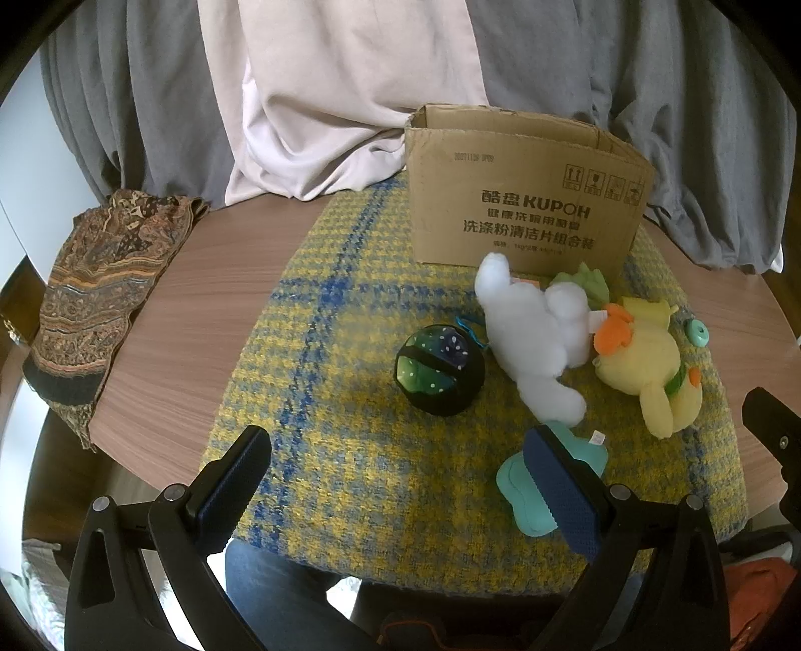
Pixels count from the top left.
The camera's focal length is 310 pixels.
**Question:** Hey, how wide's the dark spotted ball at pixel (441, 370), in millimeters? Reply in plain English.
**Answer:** Edge to edge, the dark spotted ball at pixel (441, 370) spans 62 millimeters.

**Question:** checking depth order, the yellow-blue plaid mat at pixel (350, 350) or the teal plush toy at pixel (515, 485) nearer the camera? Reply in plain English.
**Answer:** Between the yellow-blue plaid mat at pixel (350, 350) and the teal plush toy at pixel (515, 485), the one more in the foreground is the teal plush toy.

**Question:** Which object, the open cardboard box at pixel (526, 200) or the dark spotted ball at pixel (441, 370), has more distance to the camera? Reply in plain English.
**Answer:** Depth comparison of the open cardboard box at pixel (526, 200) and the dark spotted ball at pixel (441, 370): the farther is the open cardboard box.

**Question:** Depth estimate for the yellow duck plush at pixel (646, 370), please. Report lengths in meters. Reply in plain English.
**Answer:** From where the picture was taken, the yellow duck plush at pixel (646, 370) is about 0.169 meters away.

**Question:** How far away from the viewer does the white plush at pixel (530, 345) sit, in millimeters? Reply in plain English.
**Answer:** From the lens, the white plush at pixel (530, 345) is about 205 millimeters away.

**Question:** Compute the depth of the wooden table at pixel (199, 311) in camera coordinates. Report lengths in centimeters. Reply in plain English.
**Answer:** From where the picture was taken, the wooden table at pixel (199, 311) is about 33.9 centimeters away.

